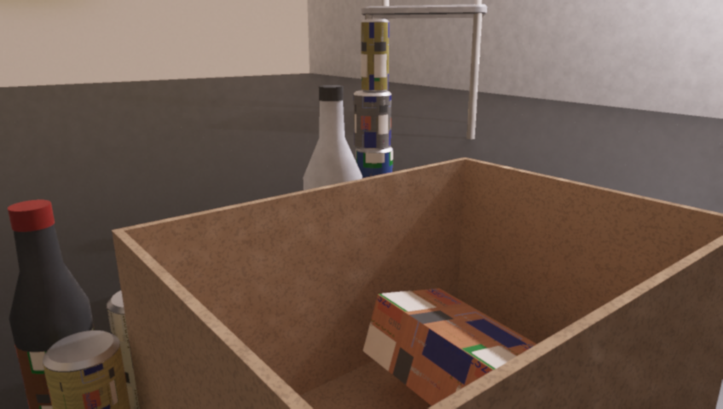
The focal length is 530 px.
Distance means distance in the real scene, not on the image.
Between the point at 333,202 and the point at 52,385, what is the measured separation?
0.900ft

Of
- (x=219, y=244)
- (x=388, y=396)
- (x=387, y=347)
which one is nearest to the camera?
(x=219, y=244)

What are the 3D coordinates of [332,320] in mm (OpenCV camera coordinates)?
(-30, 122, 559)

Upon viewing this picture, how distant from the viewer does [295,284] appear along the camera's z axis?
1.695 ft

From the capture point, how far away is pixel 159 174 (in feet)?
4.800

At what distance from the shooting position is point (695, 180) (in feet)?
4.529

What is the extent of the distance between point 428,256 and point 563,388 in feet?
1.201

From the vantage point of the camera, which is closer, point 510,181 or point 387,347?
point 387,347

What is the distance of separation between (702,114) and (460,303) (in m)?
2.463

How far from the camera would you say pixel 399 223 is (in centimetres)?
58.7

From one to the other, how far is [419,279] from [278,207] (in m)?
0.223

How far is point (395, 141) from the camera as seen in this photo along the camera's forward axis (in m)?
1.897

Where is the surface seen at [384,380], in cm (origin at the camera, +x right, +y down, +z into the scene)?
(2.5, 19.1, 57.8)

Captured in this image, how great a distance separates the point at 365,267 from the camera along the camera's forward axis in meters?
0.570

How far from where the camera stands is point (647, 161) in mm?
1587

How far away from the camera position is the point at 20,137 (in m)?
2.007

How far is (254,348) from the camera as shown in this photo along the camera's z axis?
1.653 feet

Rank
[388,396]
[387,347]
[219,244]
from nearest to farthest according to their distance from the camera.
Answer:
1. [219,244]
2. [387,347]
3. [388,396]

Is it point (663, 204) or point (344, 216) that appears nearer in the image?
point (663, 204)

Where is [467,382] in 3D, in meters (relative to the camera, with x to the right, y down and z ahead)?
(0.087, 0.146, 0.438)

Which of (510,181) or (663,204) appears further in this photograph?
(510,181)

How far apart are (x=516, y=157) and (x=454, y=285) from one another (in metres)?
1.068

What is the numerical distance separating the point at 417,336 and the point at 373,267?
0.115m
